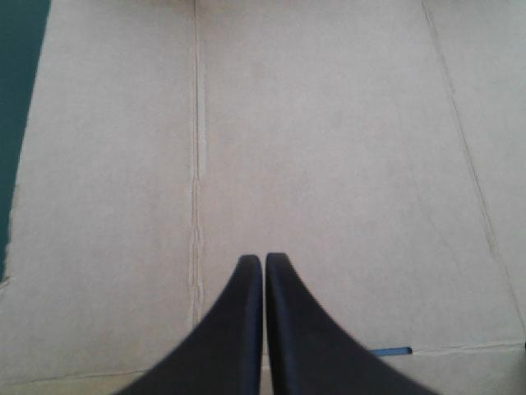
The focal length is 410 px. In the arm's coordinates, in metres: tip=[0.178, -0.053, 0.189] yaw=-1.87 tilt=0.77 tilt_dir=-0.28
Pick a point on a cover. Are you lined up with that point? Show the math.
Cover: pixel (115, 164)
Going straight down, the gripper lands at: (269, 317)
Gap right in the picture ≈ -0.101 m
Gap up in the picture ≈ 0.099 m
Picture right, in the arm's axes = (cos(yaw), sin(yaw)) = (cos(-1.87), sin(-1.87)) = (-0.295, -0.956)
Picture up, in the arm's axes = (-sin(yaw), cos(yaw)) = (0.956, -0.295)
Move = gap right × picture right + gap up × picture up = -0.101 × (-0.295, -0.956) + 0.099 × (0.956, -0.295) = (0.124, 0.067) m
New position = tip + move = (0.178, -0.053) + (0.124, 0.067) = (0.302, 0.014) m
Length of the move = √(0.124² + 0.067²) = 0.141 m
Lined up (within 0.02 m)? 0.141 ≥ 0.02, so no
